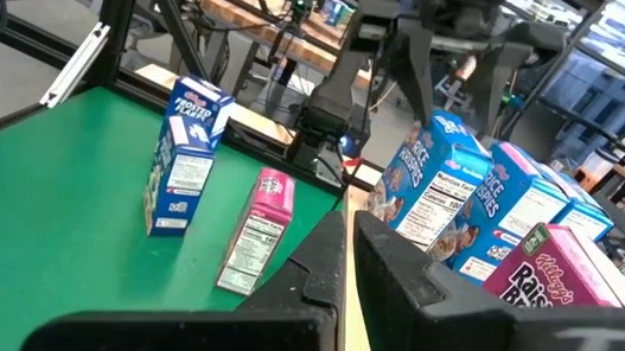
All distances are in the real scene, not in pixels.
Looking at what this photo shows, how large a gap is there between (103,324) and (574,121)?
560.6cm

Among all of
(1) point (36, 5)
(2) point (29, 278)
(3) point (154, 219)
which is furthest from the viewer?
(1) point (36, 5)

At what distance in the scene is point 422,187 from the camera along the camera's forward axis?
0.976 ft

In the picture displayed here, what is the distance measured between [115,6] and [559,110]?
5183 millimetres

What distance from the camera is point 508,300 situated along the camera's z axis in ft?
0.739

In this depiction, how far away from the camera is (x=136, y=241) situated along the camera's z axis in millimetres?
424

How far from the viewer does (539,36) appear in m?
0.315

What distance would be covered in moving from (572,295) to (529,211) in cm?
13.0

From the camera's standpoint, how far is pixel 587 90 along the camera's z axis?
174.65 inches

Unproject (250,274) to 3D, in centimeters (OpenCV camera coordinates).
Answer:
(-6.5, 10.4, 41.0)

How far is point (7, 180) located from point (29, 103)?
232mm

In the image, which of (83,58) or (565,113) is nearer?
(83,58)

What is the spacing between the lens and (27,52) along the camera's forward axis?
63.9 centimetres

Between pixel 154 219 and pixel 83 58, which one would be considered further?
pixel 83 58

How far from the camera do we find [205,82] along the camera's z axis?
20.83 inches

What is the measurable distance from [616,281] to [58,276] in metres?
0.420

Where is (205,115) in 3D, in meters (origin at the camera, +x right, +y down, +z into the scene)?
(-0.143, -0.081, 0.517)

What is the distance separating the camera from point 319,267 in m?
0.072

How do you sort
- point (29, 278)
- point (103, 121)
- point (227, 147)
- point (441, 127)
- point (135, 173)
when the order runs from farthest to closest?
point (227, 147) → point (103, 121) → point (135, 173) → point (29, 278) → point (441, 127)

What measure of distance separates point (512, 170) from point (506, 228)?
0.049 meters

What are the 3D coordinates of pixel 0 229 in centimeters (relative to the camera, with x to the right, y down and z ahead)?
(-29.5, 5.1, 36.6)

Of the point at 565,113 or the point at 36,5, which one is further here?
the point at 565,113

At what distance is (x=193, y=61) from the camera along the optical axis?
611 mm
